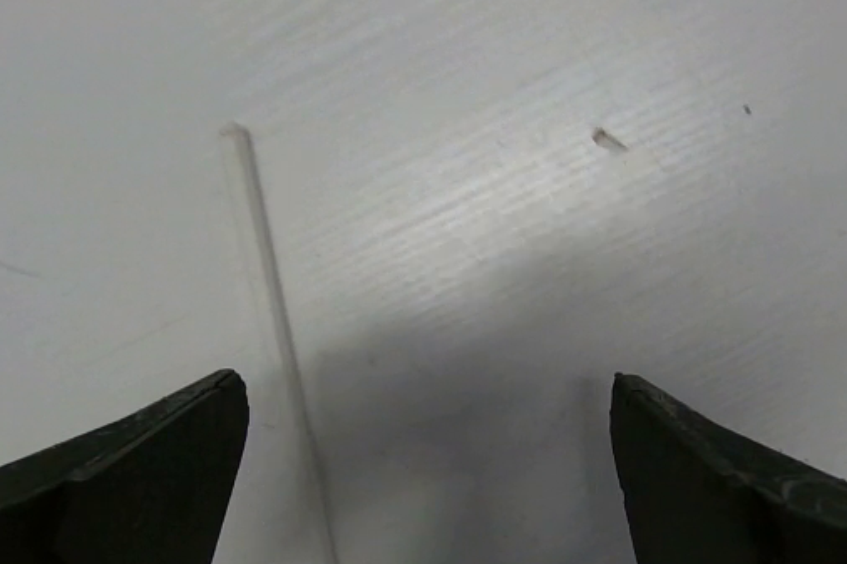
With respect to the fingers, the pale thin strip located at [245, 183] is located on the left.
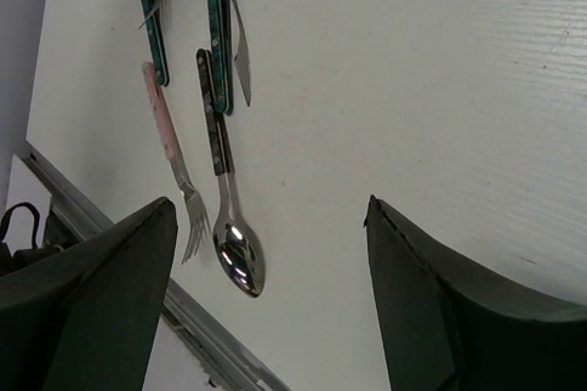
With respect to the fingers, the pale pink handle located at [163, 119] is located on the left.
